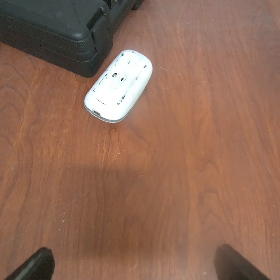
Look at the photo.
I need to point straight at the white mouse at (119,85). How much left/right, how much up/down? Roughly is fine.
2 cm left; 6 cm up
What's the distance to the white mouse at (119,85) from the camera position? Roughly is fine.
~22 cm
